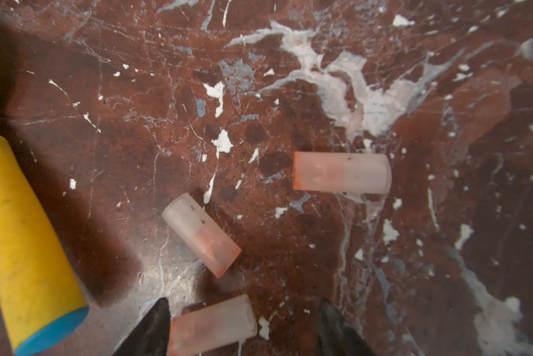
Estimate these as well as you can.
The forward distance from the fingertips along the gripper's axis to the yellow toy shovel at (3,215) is 2.5 cm.
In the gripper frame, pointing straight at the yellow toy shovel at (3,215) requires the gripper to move up.
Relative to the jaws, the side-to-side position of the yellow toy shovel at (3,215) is 10.1 cm to the left.
